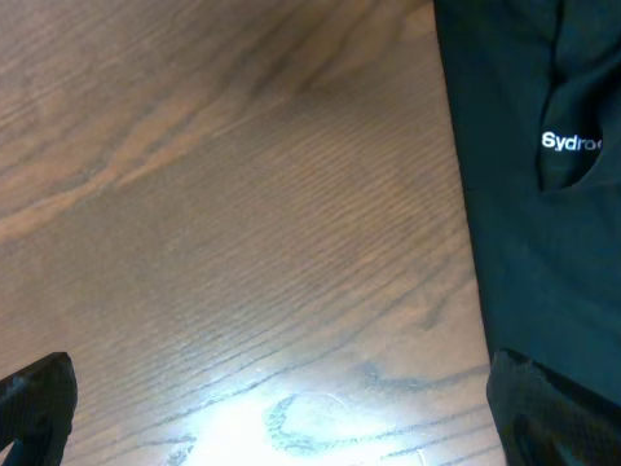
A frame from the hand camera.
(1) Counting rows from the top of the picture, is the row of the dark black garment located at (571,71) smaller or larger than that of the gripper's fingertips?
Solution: smaller
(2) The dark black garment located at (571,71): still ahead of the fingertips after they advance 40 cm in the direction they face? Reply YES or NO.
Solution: NO
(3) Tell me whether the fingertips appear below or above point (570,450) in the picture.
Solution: above
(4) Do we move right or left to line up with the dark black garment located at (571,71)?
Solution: right
